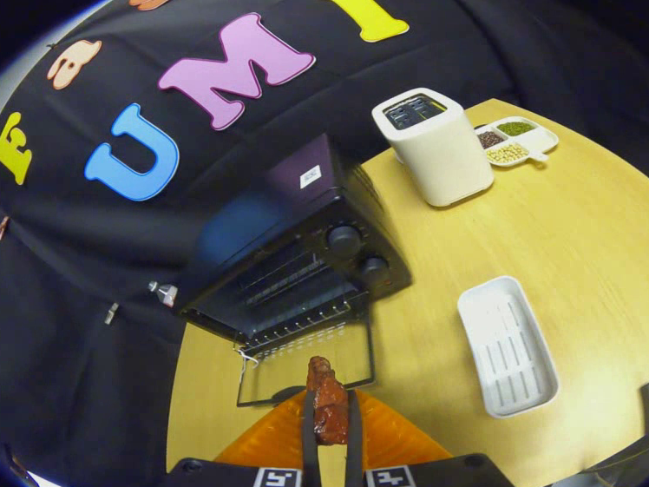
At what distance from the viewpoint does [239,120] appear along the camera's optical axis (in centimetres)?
68.5

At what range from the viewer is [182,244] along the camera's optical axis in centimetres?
87.9

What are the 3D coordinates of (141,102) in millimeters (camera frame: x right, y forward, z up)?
(-508, 579, 485)

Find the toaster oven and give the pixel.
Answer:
(293, 275)

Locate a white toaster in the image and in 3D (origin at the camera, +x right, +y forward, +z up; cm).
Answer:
(435,146), at (13.8, 32.2, 14.5)

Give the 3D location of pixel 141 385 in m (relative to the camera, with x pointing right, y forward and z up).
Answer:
(-0.682, 0.754, -0.568)

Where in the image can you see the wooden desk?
[598, 241]

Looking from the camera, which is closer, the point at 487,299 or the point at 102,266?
the point at 487,299

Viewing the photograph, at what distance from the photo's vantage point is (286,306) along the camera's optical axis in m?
0.471

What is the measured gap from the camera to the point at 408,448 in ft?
0.224

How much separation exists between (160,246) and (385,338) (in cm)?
83.5

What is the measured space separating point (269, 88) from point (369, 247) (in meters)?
0.611

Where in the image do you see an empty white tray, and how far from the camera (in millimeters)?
[507, 345], 222 millimeters

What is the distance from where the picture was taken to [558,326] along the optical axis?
0.207m

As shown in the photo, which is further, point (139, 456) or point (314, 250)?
point (139, 456)

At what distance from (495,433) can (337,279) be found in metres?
0.328

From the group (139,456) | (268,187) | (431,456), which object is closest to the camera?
(431,456)

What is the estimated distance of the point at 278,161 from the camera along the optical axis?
2.542 feet

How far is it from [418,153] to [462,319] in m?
0.240

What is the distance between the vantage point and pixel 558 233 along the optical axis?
0.877 ft

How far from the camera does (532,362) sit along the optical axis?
0.193m
